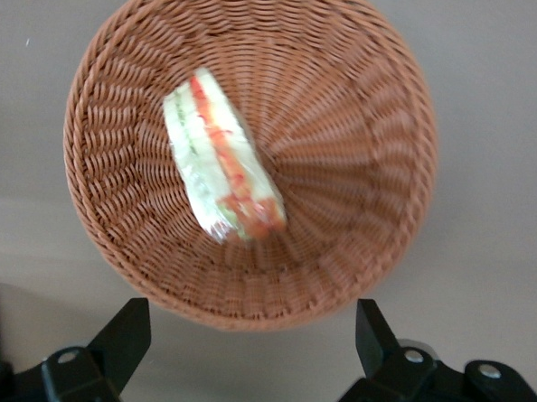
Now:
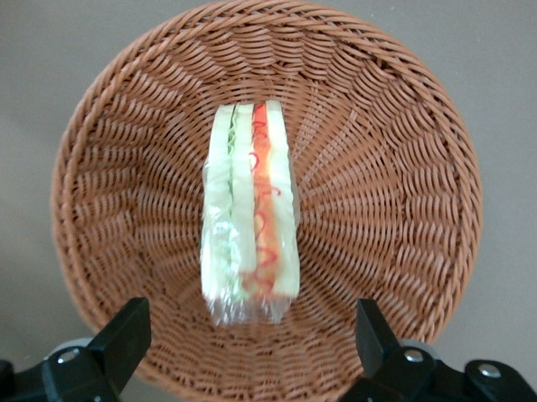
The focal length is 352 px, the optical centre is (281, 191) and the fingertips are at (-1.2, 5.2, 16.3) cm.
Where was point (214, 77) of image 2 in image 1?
[149, 78]
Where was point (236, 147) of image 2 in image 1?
[186, 119]
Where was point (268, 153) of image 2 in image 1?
[209, 108]
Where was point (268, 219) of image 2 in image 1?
[227, 155]
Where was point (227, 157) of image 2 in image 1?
[182, 129]
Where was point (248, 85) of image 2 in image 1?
[177, 69]
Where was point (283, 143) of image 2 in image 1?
[220, 95]
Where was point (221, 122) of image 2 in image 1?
[169, 108]
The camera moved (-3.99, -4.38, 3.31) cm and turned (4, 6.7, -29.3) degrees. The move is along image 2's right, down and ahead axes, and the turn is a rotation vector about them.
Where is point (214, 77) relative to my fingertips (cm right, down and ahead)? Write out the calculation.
Match in image 1: (149, 78)
Lens distortion: small
With the camera's turn undone = (149, 78) rotated by (-4, -6.7, 29.3) degrees = (175, 39)
Shift in x = 175 − 214 = -39 px
Pixels from centre = 175 − 281 = -106 px
Depth = (focal length × move right − pixels from centre × move ahead) ÷ shift = (352 × (-3.99) − (-106) × 3.31) ÷ (-39) = (-1404.48 − (-350.86)) ÷ (-39) = -1053.62 ÷ (-39) = 27.0 cm
Right of the camera = (x − centre x) × depth ÷ focal length = (214 − 281) × 27.0 ÷ 352 = -5.1 cm
Down from the camera = (y − centre y) × depth ÷ focal length = (77 − 191) × 27.0 ÷ 352 = -8.7 cm
Offset = (right, down, depth) − fingertips = (-5.1, -8.7, 27.0) − (-1.2, 5.2, 16.3) = (-3.9, -13.9, 10.7) cm
Between the fingers? no
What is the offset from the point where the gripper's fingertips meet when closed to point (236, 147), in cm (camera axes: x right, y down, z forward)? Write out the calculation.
Match in image 1: (186, 119)
Lens distortion: small
With the camera's turn undone = (186, 119) rotated by (-4, -6.7, 29.3) degrees = (187, 93)
Shift in y = 93 − 147 = -54 px
Pixels from centre = 93 − 191 = -98 px
Depth = (focal length × move down − pixels from centre × move ahead) ÷ shift = (352 × (-4.38) − (-98) × 3.31) ÷ (-54) = (-1541.76 − (-324.38)) ÷ (-54) = -1217.38 ÷ (-54) = 22.5 cm
Right of the camera = (x − centre x) × depth ÷ focal length = (236 − 281) × 22.5 ÷ 352 = -2.9 cm
Down from the camera = (y − centre y) × depth ÷ focal length = (147 − 191) × 22.5 ÷ 352 = -2.8 cm
Offset = (right, down, depth) − fingertips = (-2.9, -2.8, 22.5) − (-1.2, 5.2, 16.3) = (-1.7, -8.0, 6.2) cm
Between the fingers? no
